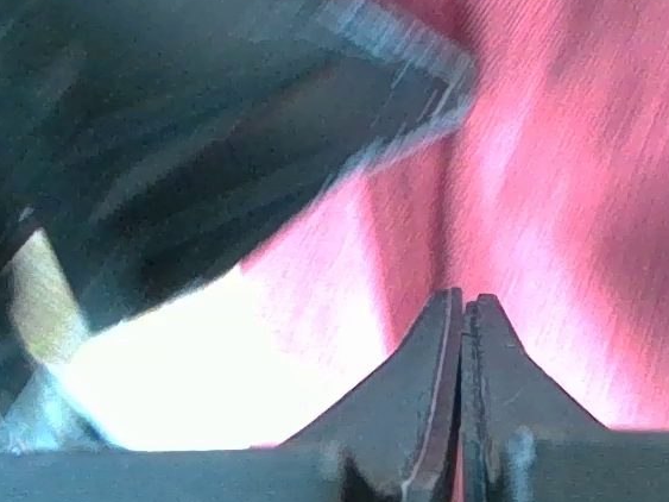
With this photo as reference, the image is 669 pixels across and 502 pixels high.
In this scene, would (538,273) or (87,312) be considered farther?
(538,273)

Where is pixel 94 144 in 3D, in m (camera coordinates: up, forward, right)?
(0.016, 0.117, -0.034)

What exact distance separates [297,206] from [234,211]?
0.037 ft

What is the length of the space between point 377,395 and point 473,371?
0.015m

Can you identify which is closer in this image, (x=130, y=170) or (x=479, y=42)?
(x=130, y=170)

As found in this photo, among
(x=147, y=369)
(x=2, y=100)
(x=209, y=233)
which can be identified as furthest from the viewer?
(x=147, y=369)

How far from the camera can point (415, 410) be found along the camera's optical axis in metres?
0.087

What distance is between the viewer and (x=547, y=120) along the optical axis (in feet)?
0.506

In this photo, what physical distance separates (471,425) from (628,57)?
8.4cm

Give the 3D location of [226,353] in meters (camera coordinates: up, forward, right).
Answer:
(-0.038, 0.294, -0.038)

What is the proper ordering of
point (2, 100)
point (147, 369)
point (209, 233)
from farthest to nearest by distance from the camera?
point (147, 369)
point (209, 233)
point (2, 100)

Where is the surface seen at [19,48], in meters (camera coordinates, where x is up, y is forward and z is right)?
(0.026, 0.105, -0.040)

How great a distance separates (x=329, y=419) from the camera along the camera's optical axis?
0.287 feet

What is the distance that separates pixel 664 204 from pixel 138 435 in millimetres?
320

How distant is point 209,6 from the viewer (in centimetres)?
11.5

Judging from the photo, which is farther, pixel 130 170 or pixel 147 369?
pixel 147 369

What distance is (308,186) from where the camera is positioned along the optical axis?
140 millimetres

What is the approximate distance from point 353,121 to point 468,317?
0.042 meters

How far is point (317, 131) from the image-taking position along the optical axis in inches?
5.38

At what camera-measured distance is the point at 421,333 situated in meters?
0.117

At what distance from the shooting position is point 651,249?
0.146 metres

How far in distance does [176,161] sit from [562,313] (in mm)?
93

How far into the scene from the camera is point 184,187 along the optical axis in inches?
5.02
